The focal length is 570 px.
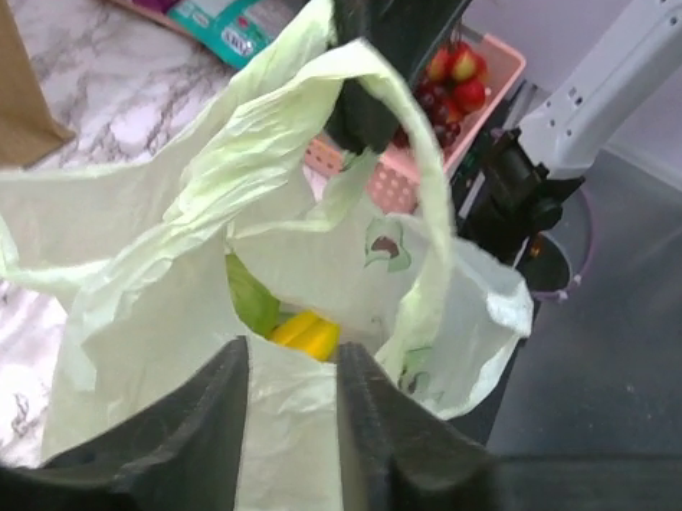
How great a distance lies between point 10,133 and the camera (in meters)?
0.541

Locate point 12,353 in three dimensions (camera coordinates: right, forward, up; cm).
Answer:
(-27.8, 45.9, -8.2)

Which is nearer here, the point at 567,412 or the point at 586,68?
the point at 586,68

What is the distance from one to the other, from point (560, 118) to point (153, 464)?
500 millimetres

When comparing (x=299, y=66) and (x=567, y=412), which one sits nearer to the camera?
(x=299, y=66)

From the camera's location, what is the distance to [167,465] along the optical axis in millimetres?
68

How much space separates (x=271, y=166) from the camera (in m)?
0.158

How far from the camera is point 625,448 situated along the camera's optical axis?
0.557 metres

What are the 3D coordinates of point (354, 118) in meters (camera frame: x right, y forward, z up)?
(0.004, 0.169, 0.040)

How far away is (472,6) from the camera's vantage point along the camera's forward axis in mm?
799

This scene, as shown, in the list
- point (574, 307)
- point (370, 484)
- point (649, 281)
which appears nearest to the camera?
point (370, 484)

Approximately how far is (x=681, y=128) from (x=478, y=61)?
313 millimetres

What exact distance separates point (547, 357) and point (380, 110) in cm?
49.5

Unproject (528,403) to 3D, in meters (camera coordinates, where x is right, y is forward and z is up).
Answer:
(0.186, 0.558, -0.147)

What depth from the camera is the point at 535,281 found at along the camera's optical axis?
0.651m

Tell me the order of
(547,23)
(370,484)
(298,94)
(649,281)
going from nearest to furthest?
(370,484)
(298,94)
(649,281)
(547,23)

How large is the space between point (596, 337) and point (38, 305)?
56.9cm

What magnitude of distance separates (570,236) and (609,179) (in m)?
0.138

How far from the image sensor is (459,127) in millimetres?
702

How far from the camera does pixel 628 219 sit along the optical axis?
744mm

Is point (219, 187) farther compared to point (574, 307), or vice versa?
point (574, 307)

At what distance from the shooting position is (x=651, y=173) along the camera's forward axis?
80.6cm

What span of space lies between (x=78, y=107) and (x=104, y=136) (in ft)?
0.164
